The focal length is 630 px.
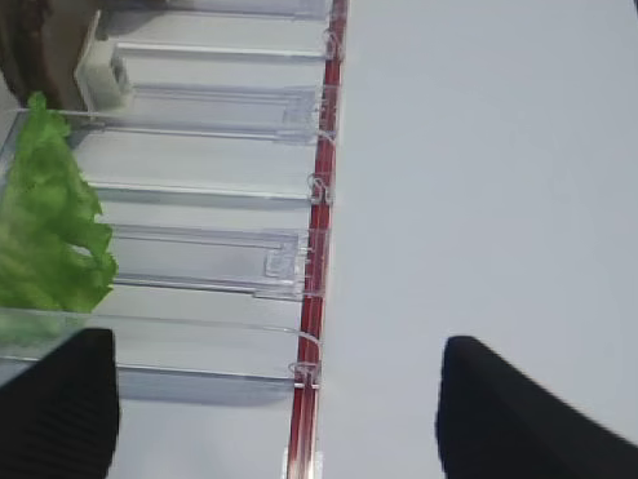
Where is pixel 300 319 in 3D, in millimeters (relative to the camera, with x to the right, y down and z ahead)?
(-9, 40, 313)

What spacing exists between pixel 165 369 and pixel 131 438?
34 mm

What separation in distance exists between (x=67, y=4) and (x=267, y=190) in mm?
142

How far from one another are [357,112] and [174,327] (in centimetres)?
17.3

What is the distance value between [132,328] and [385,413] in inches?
5.06

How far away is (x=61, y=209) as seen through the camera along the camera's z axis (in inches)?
10.09

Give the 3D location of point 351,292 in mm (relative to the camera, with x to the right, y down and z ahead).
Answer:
(17, 27, 322)

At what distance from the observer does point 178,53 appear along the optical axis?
16.30 inches

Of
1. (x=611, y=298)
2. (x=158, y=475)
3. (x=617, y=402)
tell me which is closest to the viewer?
(x=158, y=475)

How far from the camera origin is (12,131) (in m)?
0.376

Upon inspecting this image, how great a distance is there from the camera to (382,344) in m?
0.308

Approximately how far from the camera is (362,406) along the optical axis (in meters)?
0.291

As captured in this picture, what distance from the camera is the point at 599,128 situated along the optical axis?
1.261ft

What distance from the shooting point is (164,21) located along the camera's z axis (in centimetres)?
43.1

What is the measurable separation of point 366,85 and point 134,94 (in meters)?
0.146

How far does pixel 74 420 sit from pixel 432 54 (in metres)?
0.370

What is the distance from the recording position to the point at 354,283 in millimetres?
325

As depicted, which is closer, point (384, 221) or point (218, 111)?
point (384, 221)

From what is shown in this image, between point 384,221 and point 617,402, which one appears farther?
point 384,221

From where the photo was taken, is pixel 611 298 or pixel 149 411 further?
pixel 611 298

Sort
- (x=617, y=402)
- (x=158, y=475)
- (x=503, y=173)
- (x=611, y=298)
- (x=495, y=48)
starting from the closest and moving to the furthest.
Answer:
1. (x=158, y=475)
2. (x=617, y=402)
3. (x=611, y=298)
4. (x=503, y=173)
5. (x=495, y=48)

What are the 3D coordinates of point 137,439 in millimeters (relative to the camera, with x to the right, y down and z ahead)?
(-81, 89, 280)

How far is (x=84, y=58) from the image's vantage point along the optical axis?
13.35 inches
